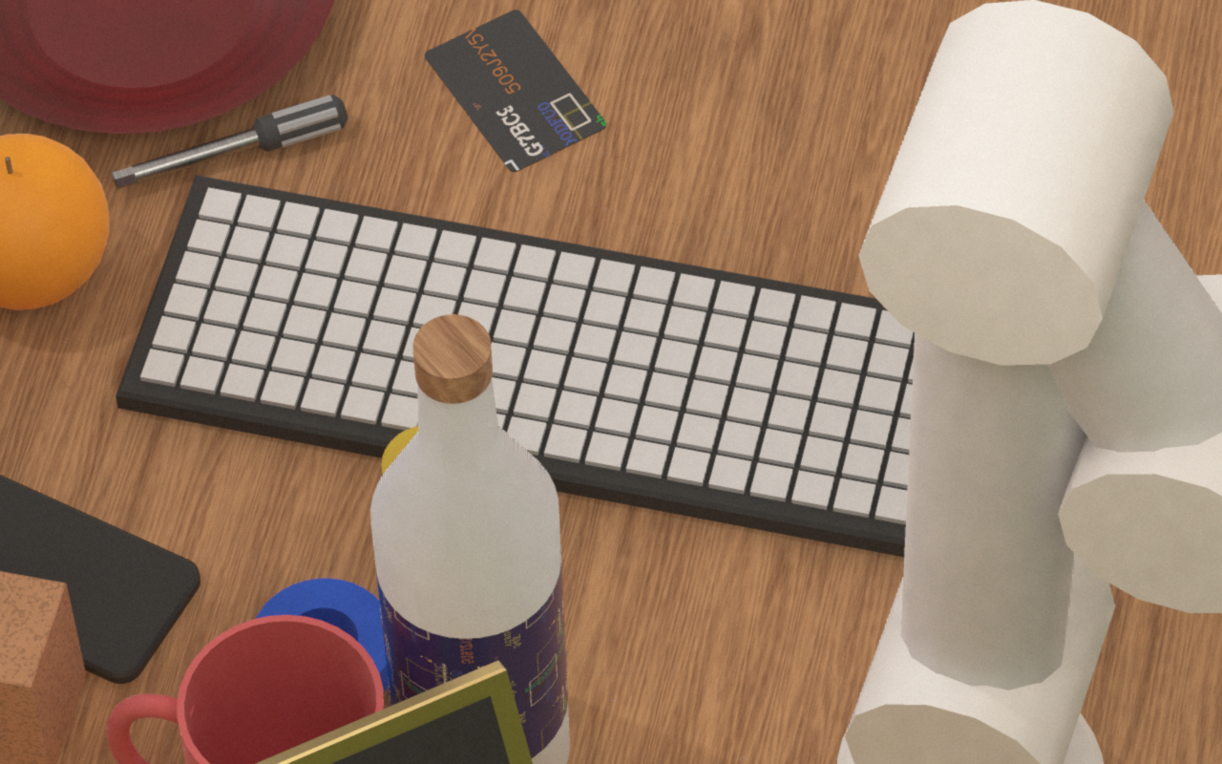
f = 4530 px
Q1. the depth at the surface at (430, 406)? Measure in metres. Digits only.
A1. 1.74

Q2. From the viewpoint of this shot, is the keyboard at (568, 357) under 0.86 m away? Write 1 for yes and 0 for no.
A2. 0

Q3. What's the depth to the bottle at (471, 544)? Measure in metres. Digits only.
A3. 1.79

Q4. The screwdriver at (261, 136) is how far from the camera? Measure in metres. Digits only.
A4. 2.15

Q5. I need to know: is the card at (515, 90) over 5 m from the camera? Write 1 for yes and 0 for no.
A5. 0

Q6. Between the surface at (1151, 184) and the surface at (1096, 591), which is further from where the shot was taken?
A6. surface at (1151, 184)

